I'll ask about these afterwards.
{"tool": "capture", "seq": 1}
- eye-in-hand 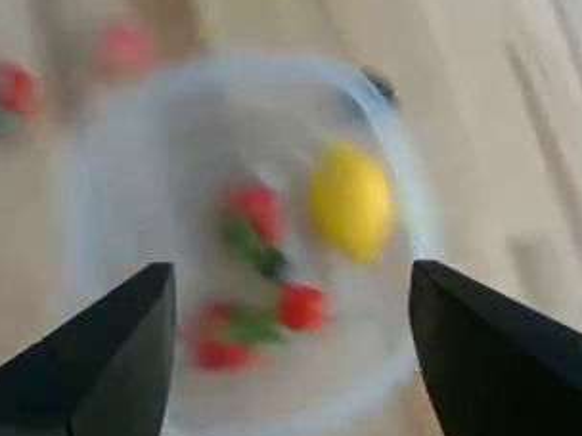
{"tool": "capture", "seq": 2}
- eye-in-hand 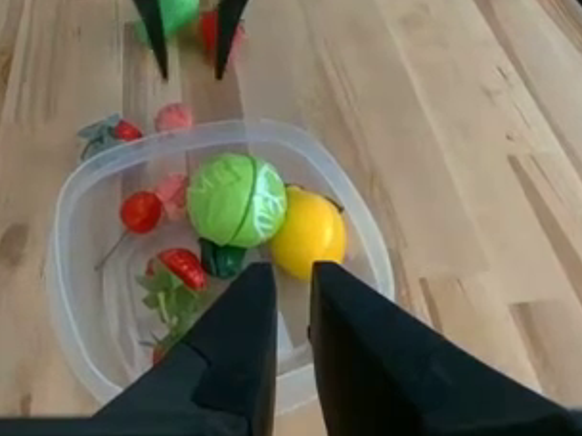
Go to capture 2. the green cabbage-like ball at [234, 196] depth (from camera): 0.331 m
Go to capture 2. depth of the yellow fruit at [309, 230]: 0.349 m
